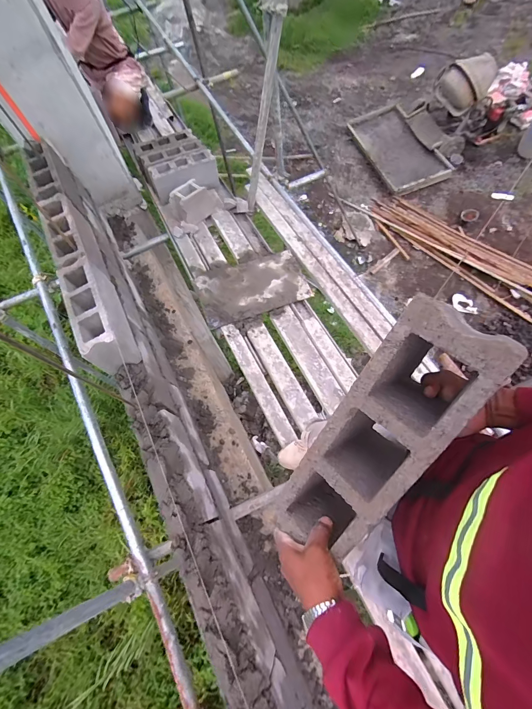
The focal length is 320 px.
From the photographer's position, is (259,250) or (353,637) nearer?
(353,637)

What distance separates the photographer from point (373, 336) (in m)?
1.630

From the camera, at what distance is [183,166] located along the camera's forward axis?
2071mm

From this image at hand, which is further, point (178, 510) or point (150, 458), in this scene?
point (150, 458)

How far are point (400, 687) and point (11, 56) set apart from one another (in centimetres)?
251.1

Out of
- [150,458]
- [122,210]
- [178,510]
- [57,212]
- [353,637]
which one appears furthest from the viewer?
[122,210]

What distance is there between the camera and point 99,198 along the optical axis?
2245mm

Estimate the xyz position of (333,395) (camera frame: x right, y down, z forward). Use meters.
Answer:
(0.329, 0.199, 1.531)

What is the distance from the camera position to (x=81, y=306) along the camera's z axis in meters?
1.189

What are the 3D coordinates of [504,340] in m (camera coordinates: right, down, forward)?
(0.232, -0.013, 0.307)

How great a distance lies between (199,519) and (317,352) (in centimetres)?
94.7

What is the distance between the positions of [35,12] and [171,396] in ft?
6.092

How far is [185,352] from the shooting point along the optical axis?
1.835 metres

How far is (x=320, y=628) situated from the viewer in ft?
1.196

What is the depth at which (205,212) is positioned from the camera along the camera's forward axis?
2.134 metres

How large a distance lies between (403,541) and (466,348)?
0.342m

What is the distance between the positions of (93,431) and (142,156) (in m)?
1.884

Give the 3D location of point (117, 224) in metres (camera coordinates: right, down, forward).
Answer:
(-1.097, -0.960, 2.326)

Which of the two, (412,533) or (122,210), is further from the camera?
(122,210)

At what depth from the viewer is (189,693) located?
1137mm

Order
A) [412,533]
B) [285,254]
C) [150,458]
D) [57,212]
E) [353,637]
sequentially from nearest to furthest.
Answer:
[353,637]
[412,533]
[150,458]
[57,212]
[285,254]

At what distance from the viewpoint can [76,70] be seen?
1.720 metres

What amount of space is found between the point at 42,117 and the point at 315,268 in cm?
174.9
